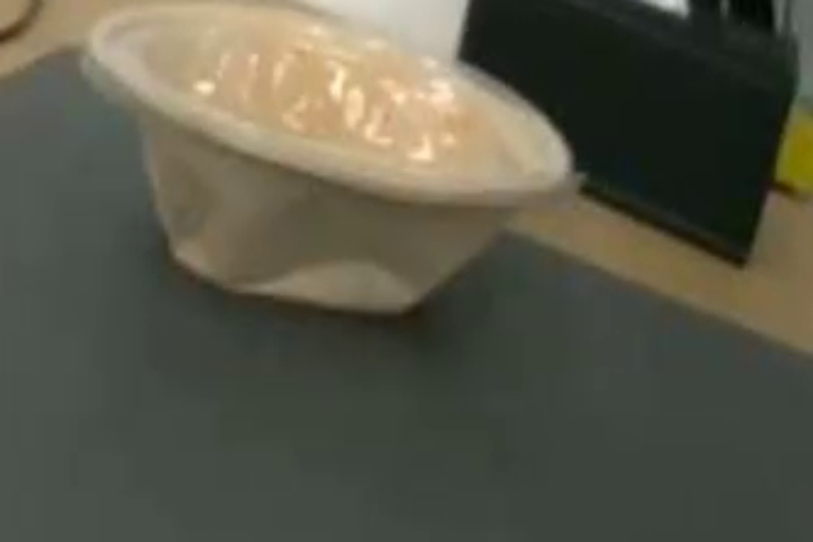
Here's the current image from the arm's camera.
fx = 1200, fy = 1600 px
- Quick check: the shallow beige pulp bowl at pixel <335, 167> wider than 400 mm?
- no
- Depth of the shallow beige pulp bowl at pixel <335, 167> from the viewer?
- Roughly 44.8 cm.
